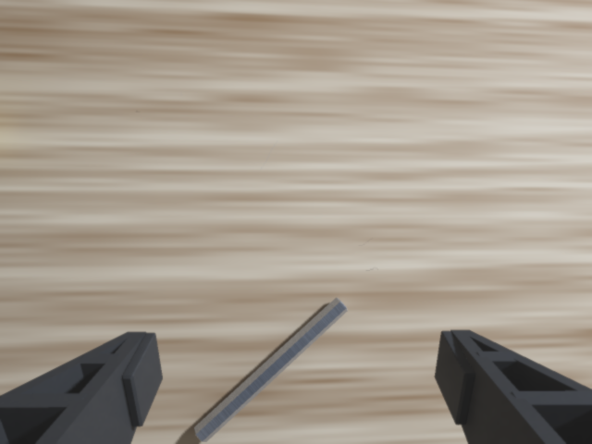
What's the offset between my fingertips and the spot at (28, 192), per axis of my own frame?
left: 11.2 cm, up: 1.9 cm, forward: 7.8 cm
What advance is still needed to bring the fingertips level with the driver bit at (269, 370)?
4.5 cm
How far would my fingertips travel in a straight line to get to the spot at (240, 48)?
14.2 cm
